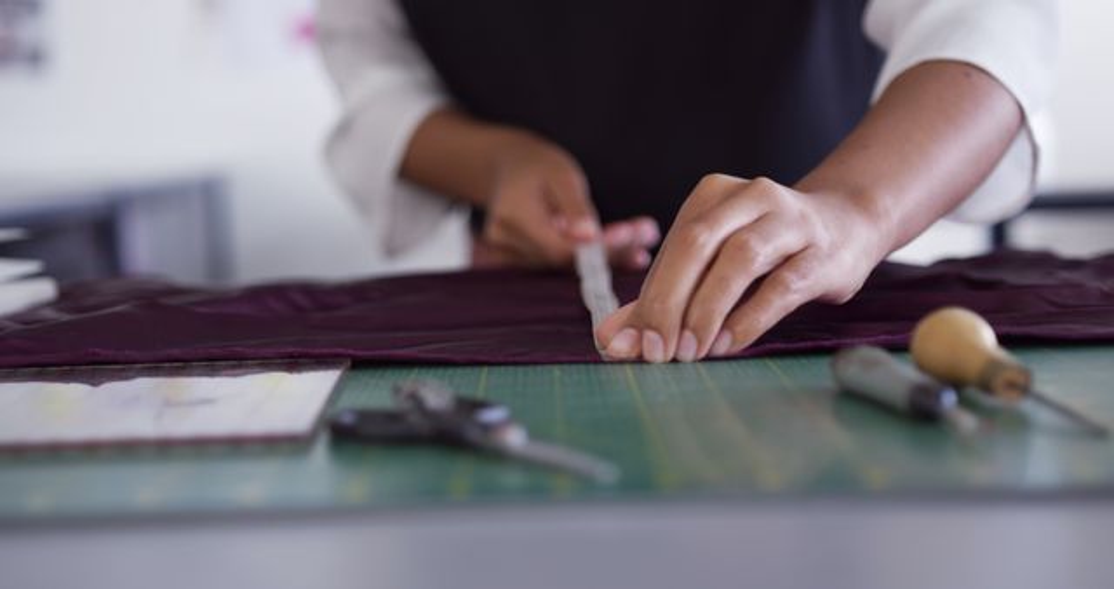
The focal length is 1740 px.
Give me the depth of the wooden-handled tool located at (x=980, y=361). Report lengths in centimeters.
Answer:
83.8
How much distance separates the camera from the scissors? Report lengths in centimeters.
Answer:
79.4
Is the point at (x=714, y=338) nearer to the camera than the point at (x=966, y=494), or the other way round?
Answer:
point at (x=966, y=494)
